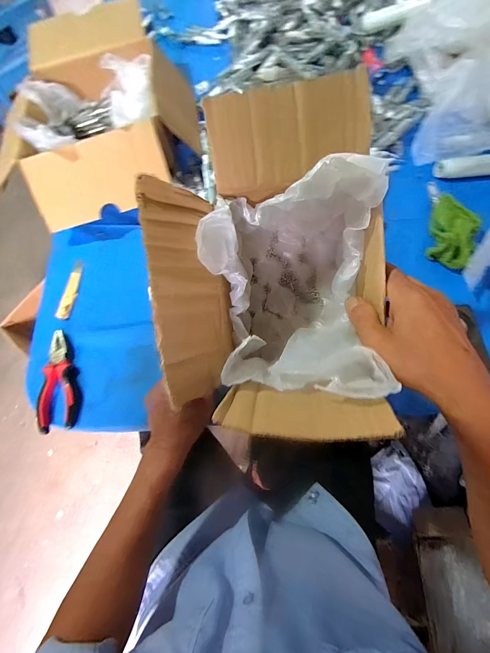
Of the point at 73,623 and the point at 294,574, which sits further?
the point at 294,574

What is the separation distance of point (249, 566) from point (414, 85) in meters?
0.935

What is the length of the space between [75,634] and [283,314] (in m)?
0.402

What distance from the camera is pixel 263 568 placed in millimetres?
369

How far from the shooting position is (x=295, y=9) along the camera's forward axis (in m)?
0.679

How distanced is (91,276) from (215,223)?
375 mm

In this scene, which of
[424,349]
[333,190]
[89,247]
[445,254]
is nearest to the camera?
[424,349]

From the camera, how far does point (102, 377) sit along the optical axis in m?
0.466

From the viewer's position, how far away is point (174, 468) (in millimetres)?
383

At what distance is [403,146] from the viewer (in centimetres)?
56.6

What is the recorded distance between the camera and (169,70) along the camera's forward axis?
1.839ft

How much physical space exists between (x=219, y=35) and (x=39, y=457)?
1.422 m

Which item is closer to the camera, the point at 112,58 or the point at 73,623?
the point at 73,623

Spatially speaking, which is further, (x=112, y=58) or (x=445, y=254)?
(x=112, y=58)

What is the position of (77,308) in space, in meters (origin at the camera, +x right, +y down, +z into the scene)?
(-0.299, -0.031, 0.508)

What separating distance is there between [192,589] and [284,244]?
1.451ft

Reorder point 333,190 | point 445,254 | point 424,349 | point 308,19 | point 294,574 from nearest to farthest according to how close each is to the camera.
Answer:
point 424,349
point 333,190
point 294,574
point 445,254
point 308,19

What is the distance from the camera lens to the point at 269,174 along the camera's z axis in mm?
267

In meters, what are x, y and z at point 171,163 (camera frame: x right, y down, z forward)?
(-0.142, -0.317, 0.553)

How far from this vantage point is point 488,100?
52.6 centimetres

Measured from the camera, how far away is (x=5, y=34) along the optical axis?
1137mm

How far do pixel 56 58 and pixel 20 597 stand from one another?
1.472 metres

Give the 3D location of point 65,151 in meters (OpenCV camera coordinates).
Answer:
(-0.297, -0.290, 0.474)
